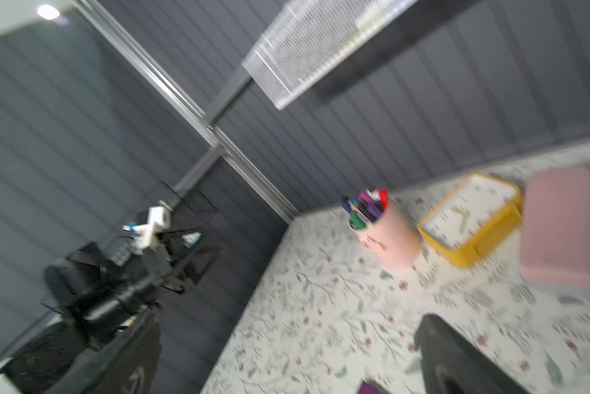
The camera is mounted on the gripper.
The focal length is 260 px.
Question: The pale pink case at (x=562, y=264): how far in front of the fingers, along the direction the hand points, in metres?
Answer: 0.169 metres ahead.

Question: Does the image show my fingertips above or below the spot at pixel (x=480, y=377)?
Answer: In the image, the fingertips are above the spot at pixel (x=480, y=377).

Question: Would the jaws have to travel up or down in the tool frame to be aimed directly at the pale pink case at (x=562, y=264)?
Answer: It's down.

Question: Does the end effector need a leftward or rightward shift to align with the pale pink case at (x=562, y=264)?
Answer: Looks like right.

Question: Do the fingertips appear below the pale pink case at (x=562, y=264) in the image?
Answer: Yes.

